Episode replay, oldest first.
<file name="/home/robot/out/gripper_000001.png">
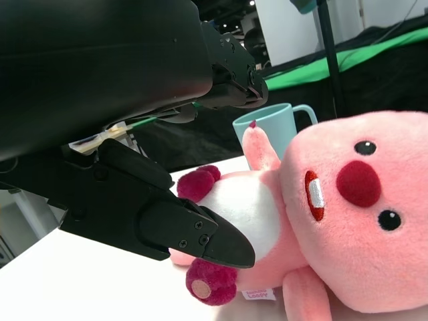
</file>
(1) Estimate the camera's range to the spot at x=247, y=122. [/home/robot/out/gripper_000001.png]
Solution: 33.1 centimeters
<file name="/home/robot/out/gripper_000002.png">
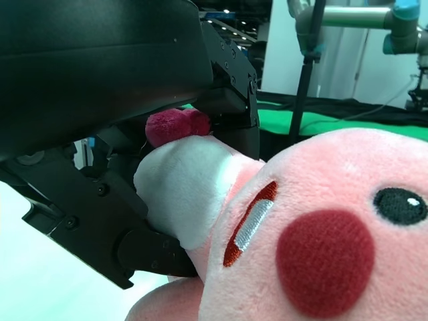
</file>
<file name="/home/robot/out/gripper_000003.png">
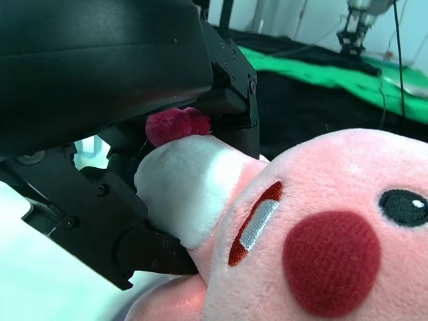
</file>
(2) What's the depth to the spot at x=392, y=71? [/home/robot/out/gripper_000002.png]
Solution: 145.1 centimeters
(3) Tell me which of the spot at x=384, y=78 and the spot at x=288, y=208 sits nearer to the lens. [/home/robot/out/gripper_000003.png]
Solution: The spot at x=288, y=208
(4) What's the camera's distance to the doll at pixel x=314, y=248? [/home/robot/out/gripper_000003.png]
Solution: 6.7 centimeters
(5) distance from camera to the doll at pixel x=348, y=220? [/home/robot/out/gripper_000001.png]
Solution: 13.6 centimeters
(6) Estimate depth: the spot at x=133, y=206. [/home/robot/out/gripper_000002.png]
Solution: 9.0 centimeters
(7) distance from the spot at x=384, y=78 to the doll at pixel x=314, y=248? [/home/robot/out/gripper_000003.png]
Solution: 92.3 centimeters
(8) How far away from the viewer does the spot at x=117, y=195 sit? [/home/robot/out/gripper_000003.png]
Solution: 8.5 centimeters
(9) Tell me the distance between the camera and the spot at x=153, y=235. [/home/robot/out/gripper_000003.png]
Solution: 9.2 centimeters
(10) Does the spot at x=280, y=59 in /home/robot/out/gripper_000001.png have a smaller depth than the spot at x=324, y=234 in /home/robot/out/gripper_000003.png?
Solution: No
